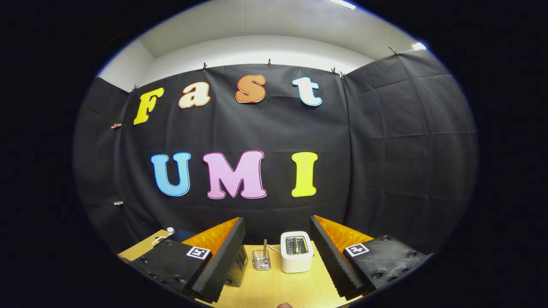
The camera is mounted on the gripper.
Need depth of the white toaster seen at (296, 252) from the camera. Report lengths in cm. 41.8
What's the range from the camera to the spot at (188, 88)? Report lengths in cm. 74.9
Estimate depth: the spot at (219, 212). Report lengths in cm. 79.1
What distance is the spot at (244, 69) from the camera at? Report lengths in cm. 82.0
